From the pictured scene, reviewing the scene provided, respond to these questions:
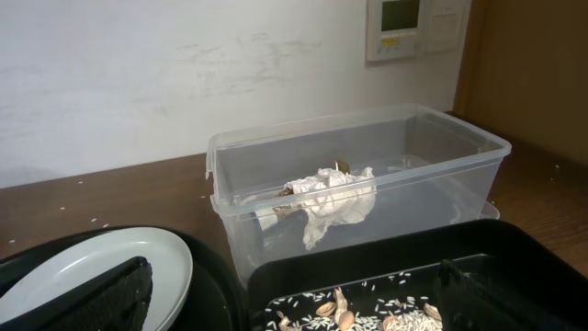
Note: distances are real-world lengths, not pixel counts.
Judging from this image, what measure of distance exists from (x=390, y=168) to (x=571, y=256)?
24.1 cm

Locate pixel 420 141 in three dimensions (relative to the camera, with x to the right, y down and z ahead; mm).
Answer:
(205, -37, 472)

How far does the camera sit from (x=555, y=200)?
41.1 centimetres

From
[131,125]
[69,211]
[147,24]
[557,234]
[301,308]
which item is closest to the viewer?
[301,308]

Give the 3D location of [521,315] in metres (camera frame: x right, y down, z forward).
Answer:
(0.047, 0.031, 0.061)

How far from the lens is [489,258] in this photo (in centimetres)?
31.4

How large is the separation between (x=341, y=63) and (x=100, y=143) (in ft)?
1.643

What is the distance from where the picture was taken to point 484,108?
2.228ft

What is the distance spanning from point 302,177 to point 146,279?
391mm

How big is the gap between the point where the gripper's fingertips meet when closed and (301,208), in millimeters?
180

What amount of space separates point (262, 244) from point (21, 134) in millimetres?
524

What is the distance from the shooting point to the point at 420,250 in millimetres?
309

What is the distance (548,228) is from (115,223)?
576mm

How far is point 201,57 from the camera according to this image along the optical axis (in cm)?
54.5

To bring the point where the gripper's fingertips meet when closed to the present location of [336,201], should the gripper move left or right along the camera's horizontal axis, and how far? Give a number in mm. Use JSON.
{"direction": "right", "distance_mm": 43}

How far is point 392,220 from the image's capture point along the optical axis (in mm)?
340

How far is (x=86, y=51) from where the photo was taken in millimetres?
497

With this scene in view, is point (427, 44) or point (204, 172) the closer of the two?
point (204, 172)

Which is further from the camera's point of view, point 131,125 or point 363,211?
point 131,125

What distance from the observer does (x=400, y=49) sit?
0.635 m

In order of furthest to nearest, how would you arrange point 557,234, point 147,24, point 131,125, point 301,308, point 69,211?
point 131,125 → point 147,24 → point 69,211 → point 557,234 → point 301,308

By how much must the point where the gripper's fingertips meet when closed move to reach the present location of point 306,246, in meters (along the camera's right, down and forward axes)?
(0.016, 0.051, 0.218)

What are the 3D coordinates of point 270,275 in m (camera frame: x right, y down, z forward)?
(-0.020, 0.104, 0.279)

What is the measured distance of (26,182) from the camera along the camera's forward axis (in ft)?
1.847

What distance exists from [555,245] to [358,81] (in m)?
0.441

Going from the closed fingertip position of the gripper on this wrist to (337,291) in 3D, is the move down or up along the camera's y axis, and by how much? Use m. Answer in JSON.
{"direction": "down", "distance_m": 0.089}

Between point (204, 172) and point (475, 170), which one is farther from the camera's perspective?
point (204, 172)
